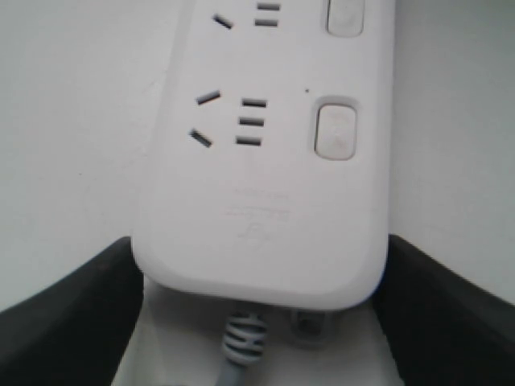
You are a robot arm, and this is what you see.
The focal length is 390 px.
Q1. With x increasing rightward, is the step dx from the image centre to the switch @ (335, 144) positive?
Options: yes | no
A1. yes

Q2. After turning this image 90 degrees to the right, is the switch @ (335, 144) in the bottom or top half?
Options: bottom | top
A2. bottom

